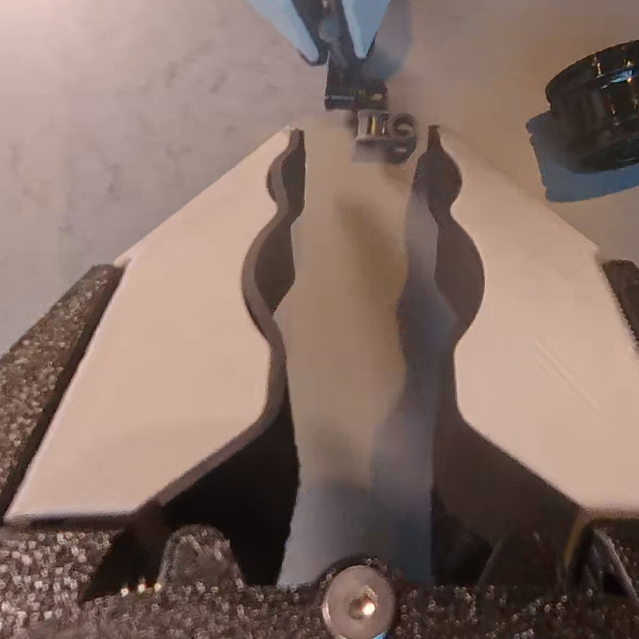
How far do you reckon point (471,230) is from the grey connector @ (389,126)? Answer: roughly 6.5 cm
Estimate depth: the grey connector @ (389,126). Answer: roughly 15.4 cm
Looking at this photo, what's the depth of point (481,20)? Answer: roughly 15.5 cm
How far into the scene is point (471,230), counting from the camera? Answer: roughly 9.9 cm
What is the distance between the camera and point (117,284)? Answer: roughly 9.5 cm
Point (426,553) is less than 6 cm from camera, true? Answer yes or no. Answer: no
